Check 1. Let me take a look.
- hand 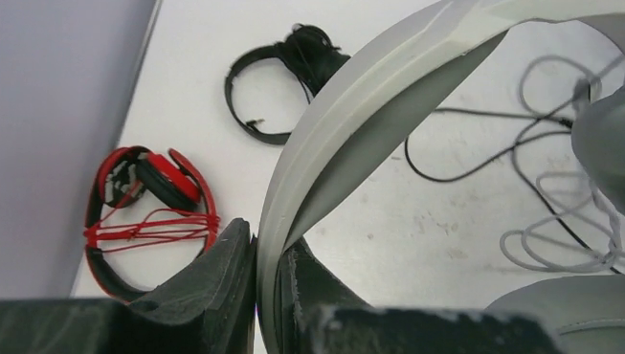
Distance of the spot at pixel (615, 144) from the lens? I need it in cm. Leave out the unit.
12.5

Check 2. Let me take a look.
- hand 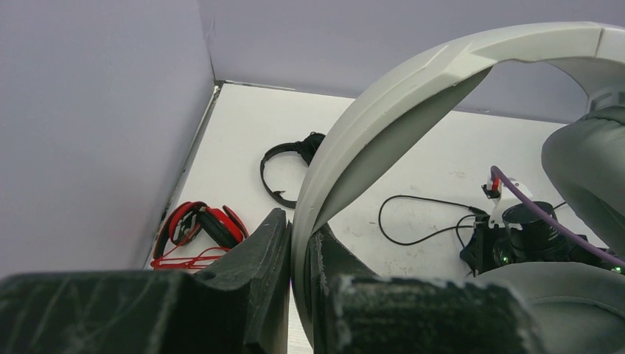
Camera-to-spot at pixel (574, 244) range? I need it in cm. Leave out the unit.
37.6

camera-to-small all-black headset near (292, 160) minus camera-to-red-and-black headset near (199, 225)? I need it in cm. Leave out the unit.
14.5

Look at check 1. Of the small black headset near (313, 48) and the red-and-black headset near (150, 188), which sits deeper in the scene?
small black headset

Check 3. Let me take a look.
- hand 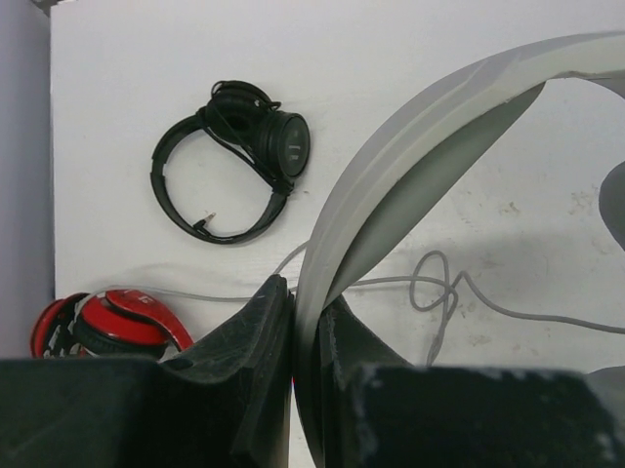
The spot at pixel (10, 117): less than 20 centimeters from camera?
No

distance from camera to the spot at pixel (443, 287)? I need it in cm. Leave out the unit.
42.1

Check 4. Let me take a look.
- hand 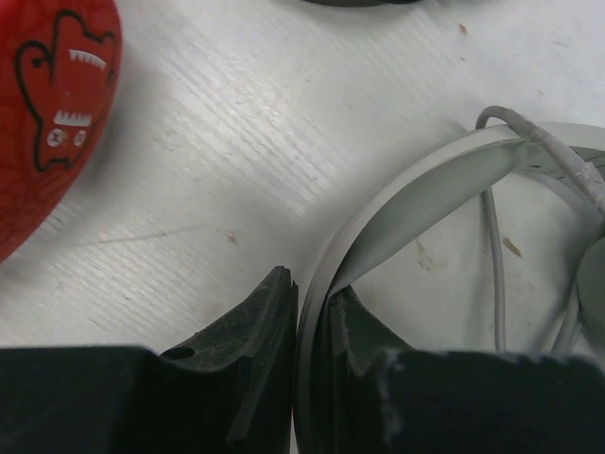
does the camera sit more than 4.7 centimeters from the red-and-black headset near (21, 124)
Yes

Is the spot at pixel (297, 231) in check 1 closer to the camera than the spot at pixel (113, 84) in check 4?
Yes

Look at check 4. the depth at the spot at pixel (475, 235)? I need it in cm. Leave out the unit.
17.8

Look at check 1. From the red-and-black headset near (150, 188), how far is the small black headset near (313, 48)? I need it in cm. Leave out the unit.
27.3

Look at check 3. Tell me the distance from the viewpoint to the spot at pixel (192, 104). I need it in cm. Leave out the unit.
50.1

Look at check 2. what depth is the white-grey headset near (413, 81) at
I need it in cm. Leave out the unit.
9.1

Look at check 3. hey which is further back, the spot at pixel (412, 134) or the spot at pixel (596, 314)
spot at pixel (596, 314)

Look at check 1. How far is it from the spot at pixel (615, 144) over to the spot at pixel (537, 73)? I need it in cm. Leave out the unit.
52.5

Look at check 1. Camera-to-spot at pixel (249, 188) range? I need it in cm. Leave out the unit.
54.4

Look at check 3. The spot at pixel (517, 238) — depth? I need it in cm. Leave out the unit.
41.6

